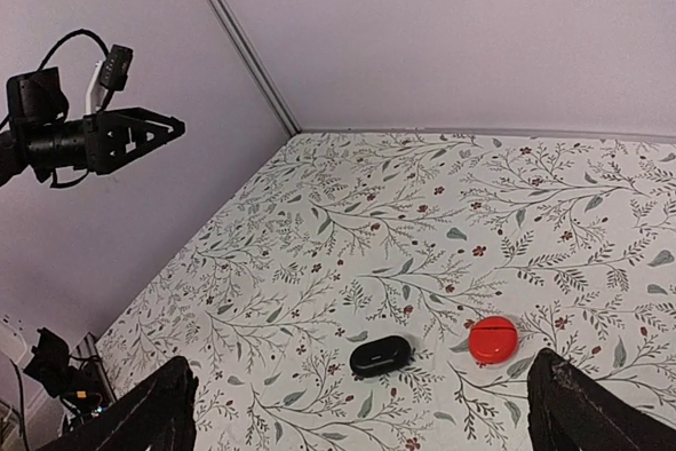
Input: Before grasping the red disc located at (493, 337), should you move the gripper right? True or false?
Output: True.
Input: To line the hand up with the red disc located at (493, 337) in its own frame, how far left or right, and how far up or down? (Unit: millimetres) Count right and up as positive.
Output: [130, -189]
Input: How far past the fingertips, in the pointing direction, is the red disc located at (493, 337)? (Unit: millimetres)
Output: 176
